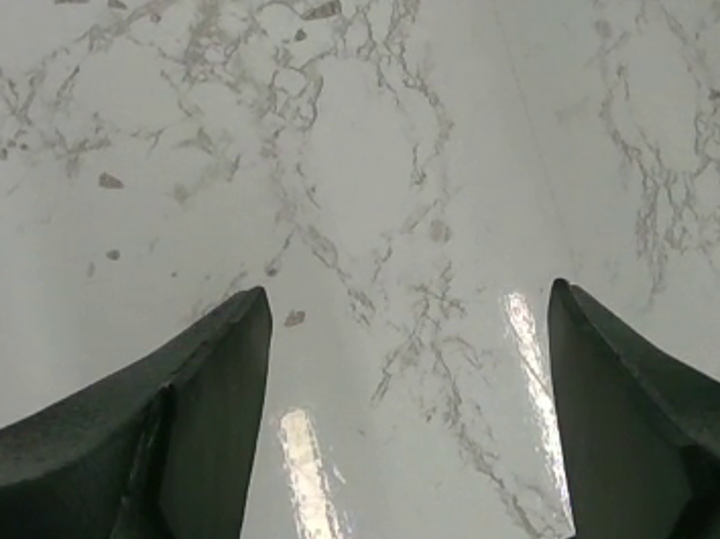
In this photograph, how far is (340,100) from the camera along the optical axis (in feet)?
1.361

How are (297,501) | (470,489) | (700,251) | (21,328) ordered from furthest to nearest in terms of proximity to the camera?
(700,251) → (470,489) → (297,501) → (21,328)

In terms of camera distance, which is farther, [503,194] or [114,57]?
[503,194]

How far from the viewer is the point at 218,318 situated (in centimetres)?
13.2

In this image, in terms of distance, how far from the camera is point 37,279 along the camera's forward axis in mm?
344

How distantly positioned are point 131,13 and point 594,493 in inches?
13.54

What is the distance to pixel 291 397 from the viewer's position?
0.373 meters

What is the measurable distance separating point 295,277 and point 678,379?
0.297 m

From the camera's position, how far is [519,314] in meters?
0.427

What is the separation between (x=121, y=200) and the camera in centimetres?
36.3

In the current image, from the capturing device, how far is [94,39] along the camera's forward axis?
0.374 meters

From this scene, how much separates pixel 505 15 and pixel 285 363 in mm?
250

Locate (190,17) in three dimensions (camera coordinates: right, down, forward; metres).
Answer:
(-0.084, -0.126, 0.394)

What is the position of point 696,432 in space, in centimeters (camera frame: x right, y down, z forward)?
(3.4, 1.7, 8.0)

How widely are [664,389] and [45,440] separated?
2.68 inches

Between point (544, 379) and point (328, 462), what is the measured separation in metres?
0.127

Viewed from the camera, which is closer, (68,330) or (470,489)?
(68,330)

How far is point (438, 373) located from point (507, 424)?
1.81 inches

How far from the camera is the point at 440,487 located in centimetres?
39.0

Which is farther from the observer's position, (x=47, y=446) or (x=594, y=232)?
(x=594, y=232)

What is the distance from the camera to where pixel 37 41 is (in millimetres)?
364

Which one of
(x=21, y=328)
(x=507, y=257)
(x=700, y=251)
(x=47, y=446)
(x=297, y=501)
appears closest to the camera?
(x=47, y=446)

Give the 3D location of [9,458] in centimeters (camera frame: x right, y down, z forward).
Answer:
(-3.2, 1.7, 7.7)
